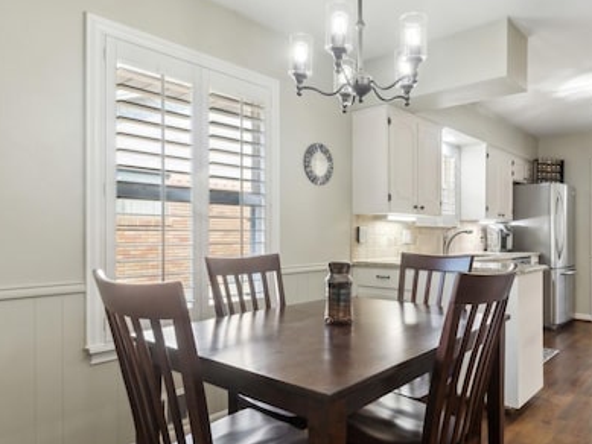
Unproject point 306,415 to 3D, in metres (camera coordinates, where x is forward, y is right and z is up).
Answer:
(1.18, 0.03, -0.50)

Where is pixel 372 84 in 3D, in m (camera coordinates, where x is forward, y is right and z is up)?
(1.93, 0.33, 0.58)

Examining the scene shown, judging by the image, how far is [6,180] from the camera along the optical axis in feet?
6.75

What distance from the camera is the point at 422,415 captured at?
5.45 feet

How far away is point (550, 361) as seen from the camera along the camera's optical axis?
401cm

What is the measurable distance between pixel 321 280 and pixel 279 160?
971 millimetres

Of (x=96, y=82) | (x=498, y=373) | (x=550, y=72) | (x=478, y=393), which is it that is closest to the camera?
(x=478, y=393)

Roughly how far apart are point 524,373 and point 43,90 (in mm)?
3158

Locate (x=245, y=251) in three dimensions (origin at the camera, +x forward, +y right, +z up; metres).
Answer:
(2.98, -0.31, -0.19)

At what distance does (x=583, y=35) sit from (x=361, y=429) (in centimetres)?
305

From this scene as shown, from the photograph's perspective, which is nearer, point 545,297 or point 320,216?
point 320,216

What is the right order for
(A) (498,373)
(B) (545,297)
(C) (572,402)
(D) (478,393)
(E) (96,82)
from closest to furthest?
(D) (478,393), (A) (498,373), (E) (96,82), (C) (572,402), (B) (545,297)

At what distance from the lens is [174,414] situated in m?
1.26

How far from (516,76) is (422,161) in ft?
3.97

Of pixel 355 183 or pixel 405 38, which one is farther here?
pixel 355 183

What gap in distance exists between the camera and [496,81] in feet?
9.46

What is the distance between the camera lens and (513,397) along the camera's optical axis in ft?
9.37

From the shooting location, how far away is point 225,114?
9.39ft

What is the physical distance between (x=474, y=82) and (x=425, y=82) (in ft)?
1.25

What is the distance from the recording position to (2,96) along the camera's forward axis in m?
2.05

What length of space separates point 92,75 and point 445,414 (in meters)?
2.14

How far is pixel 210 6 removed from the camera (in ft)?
9.25

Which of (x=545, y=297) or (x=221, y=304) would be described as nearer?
(x=221, y=304)
